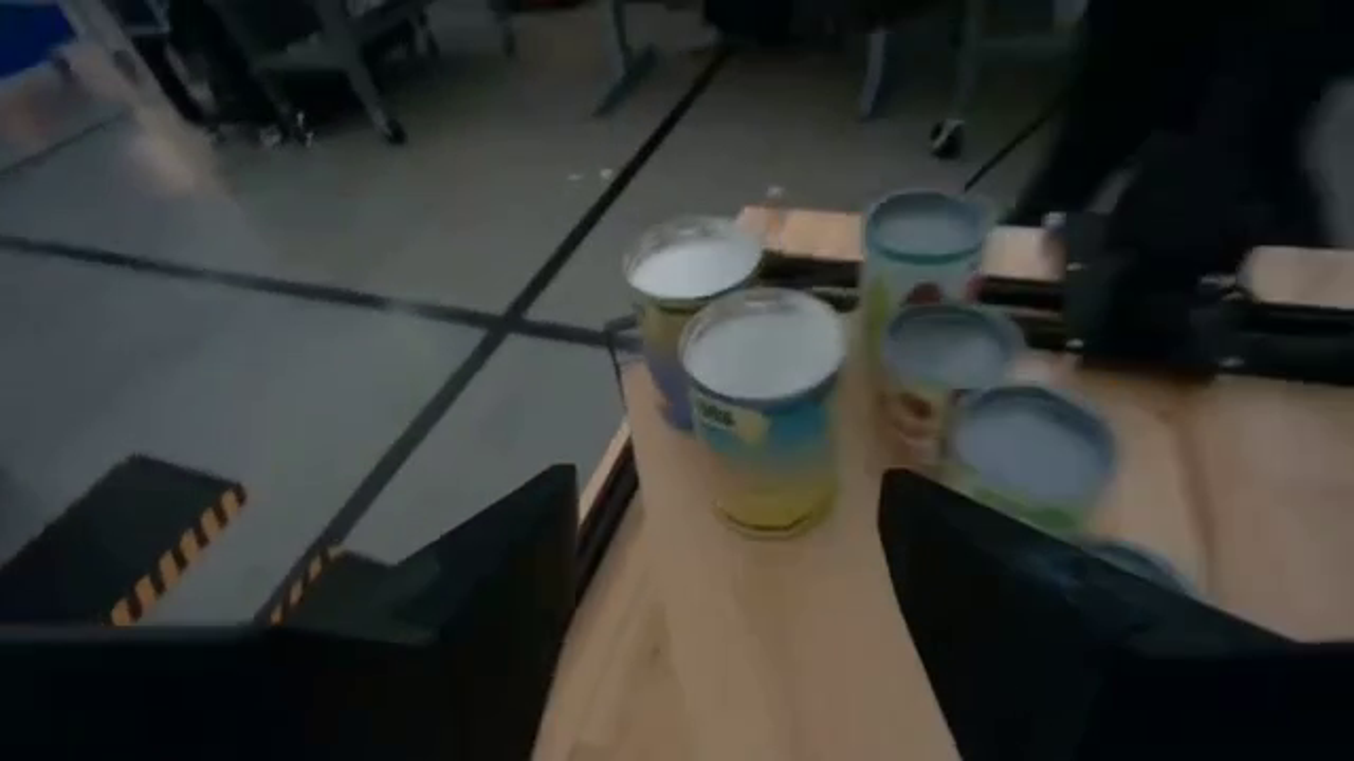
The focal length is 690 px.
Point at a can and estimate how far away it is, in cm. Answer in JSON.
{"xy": [764, 339], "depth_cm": 28.6}
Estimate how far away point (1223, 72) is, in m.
0.426
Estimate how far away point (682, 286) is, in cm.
31.8
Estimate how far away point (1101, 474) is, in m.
0.264
